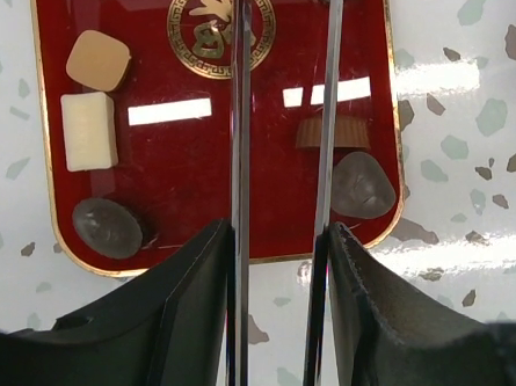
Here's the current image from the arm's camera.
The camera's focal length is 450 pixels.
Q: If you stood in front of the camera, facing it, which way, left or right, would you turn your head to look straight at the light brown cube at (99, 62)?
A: Right.
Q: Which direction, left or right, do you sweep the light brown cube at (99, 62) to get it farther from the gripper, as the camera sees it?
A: Left.
